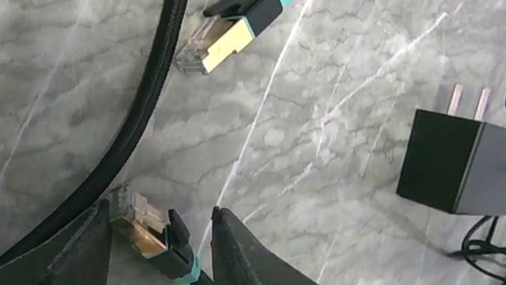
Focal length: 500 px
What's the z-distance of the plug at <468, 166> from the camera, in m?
0.219 m.

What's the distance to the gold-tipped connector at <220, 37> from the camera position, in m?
0.148 m.

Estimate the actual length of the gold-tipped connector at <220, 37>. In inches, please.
1.0 in.

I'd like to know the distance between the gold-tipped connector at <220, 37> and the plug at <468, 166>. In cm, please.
14.1 cm.

